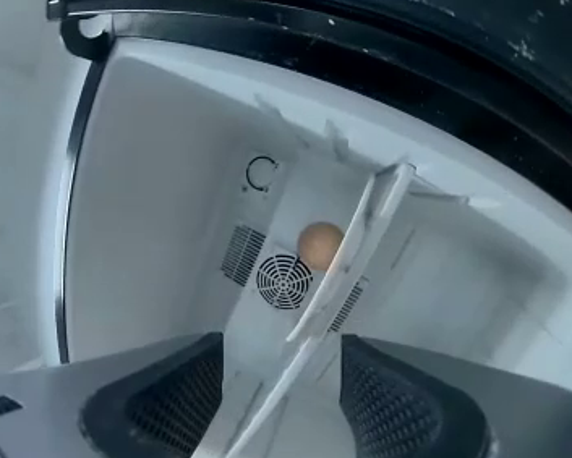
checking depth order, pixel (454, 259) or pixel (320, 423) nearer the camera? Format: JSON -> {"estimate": "pixel (454, 259)"}
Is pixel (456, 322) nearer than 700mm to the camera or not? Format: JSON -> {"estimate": true}
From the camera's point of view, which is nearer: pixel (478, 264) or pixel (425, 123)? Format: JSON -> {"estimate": "pixel (425, 123)"}
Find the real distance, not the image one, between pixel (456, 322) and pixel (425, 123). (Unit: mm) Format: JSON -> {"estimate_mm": 308}
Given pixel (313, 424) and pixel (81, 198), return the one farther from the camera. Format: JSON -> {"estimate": "pixel (313, 424)"}
